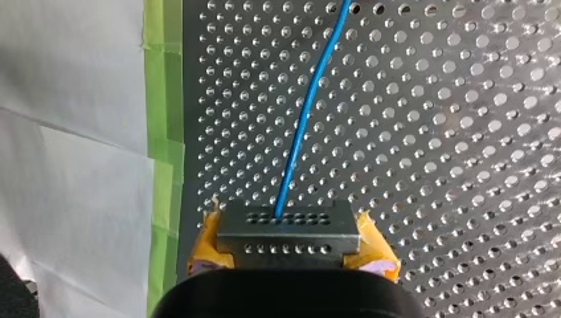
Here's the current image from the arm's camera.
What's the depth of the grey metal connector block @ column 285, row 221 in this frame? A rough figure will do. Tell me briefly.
About 12 centimetres from the camera.
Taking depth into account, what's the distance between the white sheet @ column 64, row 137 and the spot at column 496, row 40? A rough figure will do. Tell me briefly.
49 centimetres or so.
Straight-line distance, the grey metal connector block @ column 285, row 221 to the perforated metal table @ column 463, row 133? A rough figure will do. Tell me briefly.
That's roughly 25 centimetres.
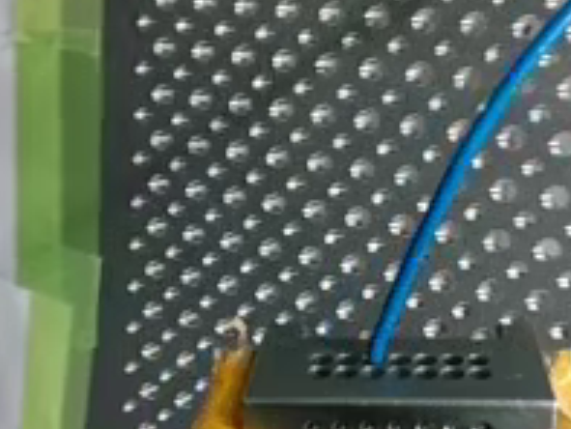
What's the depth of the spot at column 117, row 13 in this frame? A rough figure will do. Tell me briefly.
About 41 centimetres from the camera.
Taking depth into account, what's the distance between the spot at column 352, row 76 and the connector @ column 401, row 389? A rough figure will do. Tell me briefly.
25 centimetres or so.
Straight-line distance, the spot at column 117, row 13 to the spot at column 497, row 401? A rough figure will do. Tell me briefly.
That's roughly 33 centimetres.
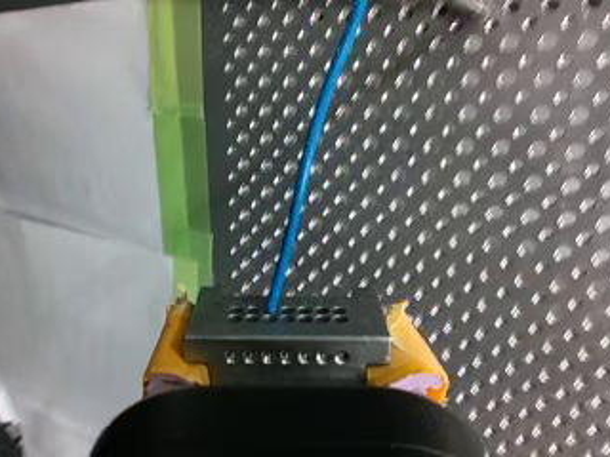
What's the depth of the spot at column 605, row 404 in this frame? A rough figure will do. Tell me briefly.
About 35 centimetres from the camera.
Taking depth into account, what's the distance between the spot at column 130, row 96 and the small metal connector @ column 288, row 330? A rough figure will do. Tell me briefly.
40 centimetres or so.
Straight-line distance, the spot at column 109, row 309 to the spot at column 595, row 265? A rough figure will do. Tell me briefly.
That's roughly 41 centimetres.
